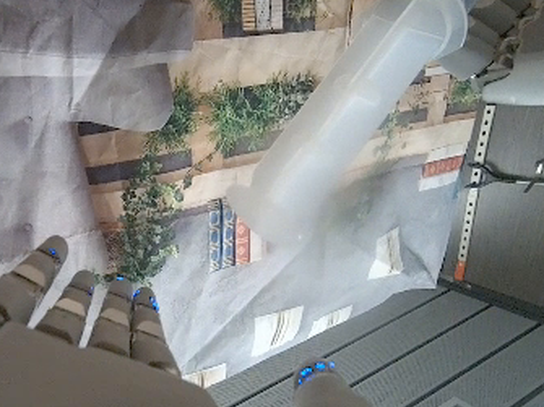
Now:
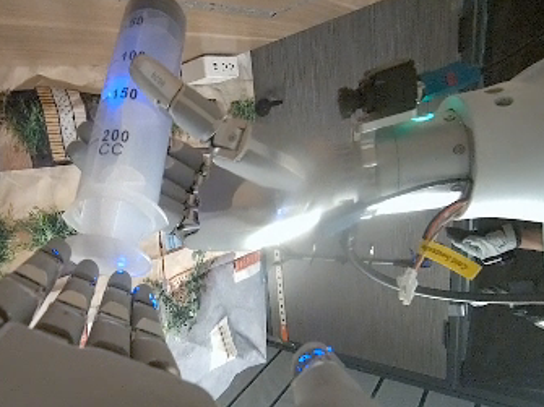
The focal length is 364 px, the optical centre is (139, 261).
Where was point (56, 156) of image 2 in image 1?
[246, 25]
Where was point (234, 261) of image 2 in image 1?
[424, 166]
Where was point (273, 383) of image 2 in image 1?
[431, 322]
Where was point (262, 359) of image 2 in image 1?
[431, 284]
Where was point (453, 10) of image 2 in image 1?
out of view
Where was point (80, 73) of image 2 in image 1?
out of view
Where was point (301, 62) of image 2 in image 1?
out of view
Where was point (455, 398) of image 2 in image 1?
out of view
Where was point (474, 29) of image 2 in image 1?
out of view
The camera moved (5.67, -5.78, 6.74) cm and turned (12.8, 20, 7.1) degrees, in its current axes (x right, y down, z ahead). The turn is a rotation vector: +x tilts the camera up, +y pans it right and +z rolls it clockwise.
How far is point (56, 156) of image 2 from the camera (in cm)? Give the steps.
Same point in image 1: (246, 25)
Lens distortion: small, but non-square pixels can throw off triangulation
Depth ≈ 64.5 cm
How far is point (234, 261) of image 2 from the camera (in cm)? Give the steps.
Same point in image 1: (424, 166)
Lens distortion: small, but non-square pixels can throw off triangulation
Depth ≈ 106.7 cm
